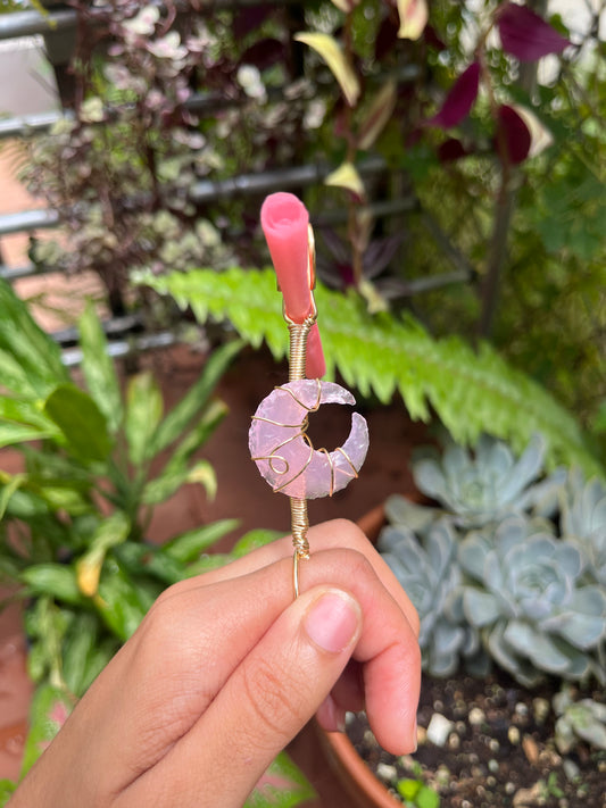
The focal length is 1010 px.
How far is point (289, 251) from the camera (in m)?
0.16
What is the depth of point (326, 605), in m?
0.17
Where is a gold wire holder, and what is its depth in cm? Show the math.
Position in the image: (300, 375)
Edge pixels: (297, 597), (310, 225)
Apparent span = √((310 - 297)² + (597 - 225)²) = 372 px
True span ≈ 6.1 cm
Distance from the camera = focal length × true span / apparent span = 1010 × 6.1 / 372 = 16.6 cm
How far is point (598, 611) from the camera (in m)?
0.25
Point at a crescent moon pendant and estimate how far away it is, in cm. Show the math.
Position in the image: (296, 446)
Edge pixels: (276, 388), (331, 496)
Apparent span = √((331 - 276)² + (496 - 388)²) = 121 px
True span ≈ 2.0 cm
Distance from the camera = focal length × true span / apparent span = 1010 × 2.0 / 121 = 16.7 cm
